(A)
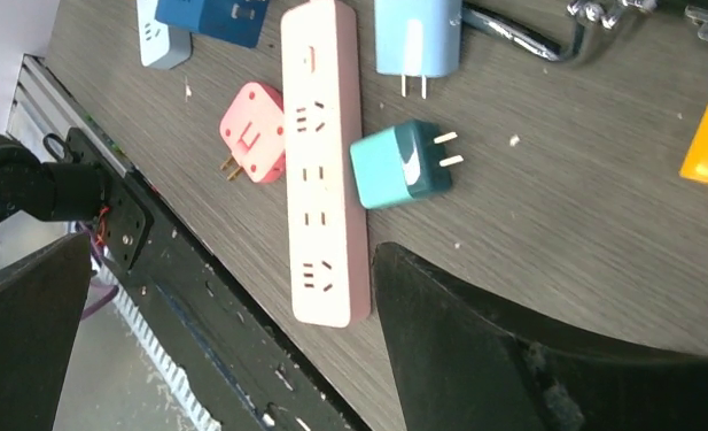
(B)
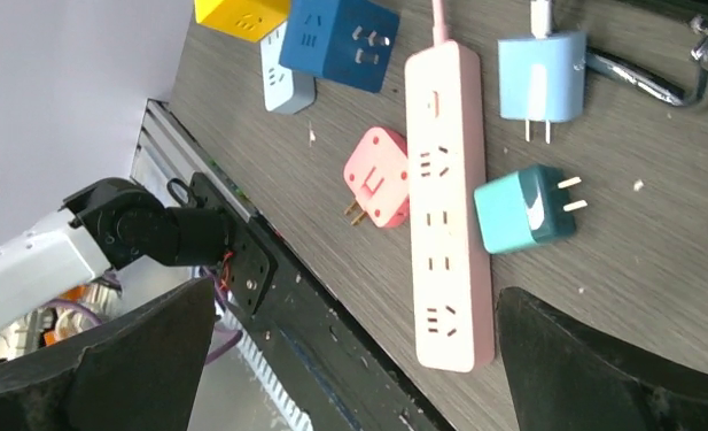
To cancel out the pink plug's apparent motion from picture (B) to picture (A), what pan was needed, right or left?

left

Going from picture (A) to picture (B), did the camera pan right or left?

left

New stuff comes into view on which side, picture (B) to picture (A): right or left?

right

